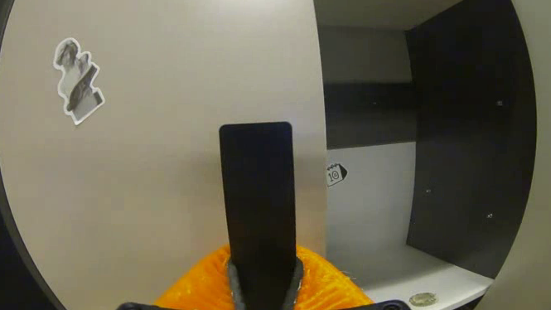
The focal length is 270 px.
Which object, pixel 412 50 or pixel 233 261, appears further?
pixel 412 50

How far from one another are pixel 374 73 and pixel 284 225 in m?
0.410

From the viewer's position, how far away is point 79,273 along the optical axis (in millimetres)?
145

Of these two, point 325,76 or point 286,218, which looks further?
point 325,76

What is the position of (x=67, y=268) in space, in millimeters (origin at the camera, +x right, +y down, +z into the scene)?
(-162, 110, 144)

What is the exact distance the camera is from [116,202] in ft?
0.460

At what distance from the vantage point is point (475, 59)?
25.0 cm

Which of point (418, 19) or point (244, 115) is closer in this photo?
point (244, 115)

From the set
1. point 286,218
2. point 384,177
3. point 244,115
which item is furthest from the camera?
point 384,177

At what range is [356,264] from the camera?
441 mm

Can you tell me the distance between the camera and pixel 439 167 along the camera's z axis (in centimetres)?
37.7

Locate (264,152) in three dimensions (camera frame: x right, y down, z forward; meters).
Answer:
(-0.004, -0.001, 0.107)

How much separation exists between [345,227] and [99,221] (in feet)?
1.386

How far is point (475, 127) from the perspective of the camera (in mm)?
279

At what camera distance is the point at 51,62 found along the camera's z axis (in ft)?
0.399

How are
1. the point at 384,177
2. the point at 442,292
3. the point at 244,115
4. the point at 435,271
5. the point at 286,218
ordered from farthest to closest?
the point at 384,177 > the point at 435,271 > the point at 442,292 > the point at 244,115 > the point at 286,218

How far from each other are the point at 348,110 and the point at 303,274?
37.7 centimetres

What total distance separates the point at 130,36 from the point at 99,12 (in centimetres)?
3.9

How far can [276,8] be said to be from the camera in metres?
0.132

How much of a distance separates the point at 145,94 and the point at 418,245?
522mm

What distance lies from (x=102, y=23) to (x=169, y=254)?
172mm

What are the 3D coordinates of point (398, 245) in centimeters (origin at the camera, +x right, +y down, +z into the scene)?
(25.3, 21.9, 48.2)

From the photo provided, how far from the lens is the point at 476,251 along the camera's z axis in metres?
0.269
